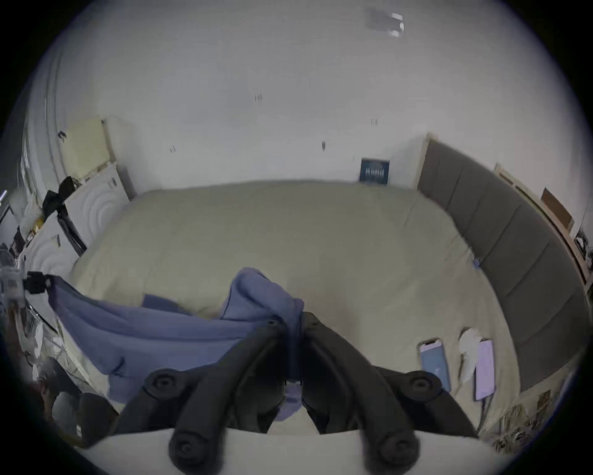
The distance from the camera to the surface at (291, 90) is 0.688 m.
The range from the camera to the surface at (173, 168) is 0.982 m.
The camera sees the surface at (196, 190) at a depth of 0.906 m.
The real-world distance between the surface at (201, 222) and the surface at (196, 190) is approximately 0.389 m.
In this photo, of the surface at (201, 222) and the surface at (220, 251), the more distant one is the surface at (201, 222).
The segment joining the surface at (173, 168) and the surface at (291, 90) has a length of 0.934 m.
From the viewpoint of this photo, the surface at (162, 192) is 0.961 m away.
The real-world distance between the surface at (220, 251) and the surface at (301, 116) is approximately 0.772 m.
